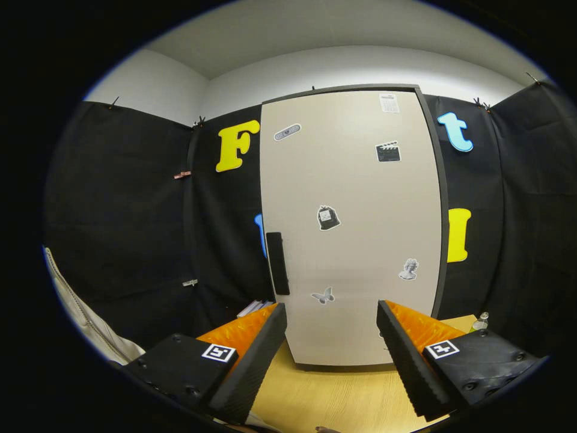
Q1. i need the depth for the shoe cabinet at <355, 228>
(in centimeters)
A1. Roughly 29.1 cm.

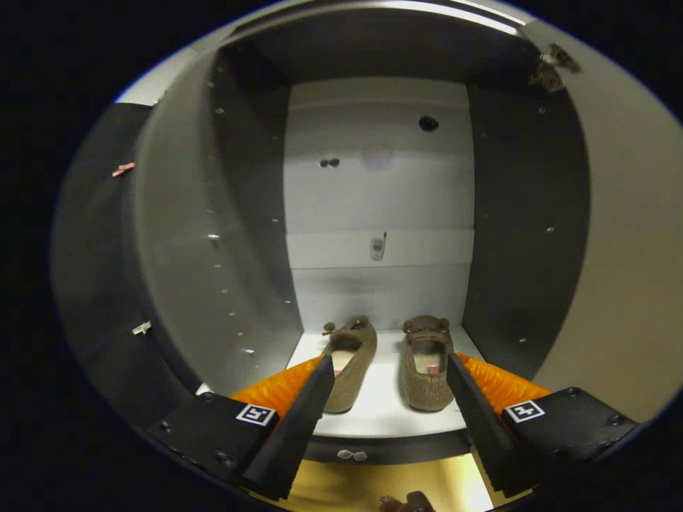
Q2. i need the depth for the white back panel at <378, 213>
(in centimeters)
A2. Roughly 38.3 cm.

